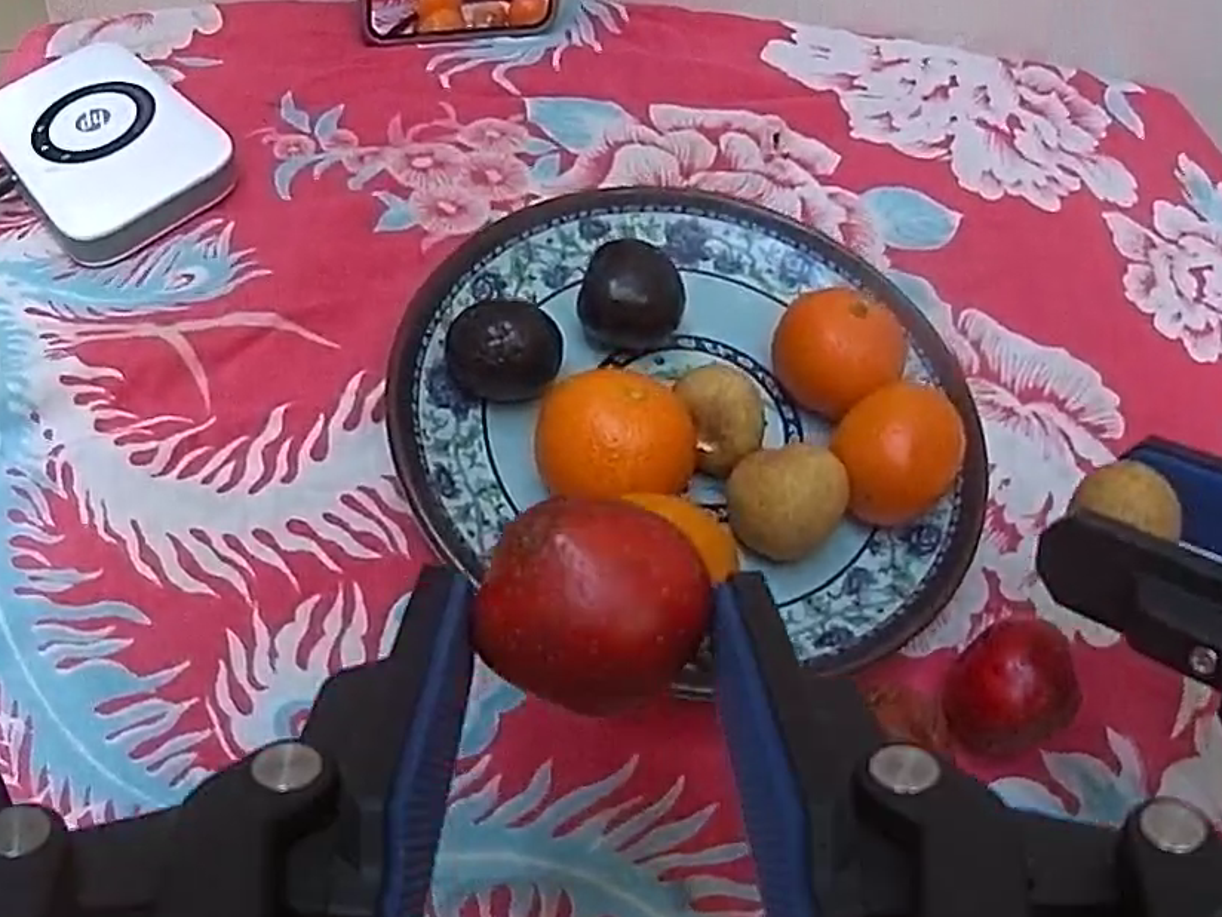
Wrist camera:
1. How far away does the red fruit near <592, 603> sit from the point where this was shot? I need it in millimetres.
110 millimetres
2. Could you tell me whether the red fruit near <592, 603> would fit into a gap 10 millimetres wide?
no
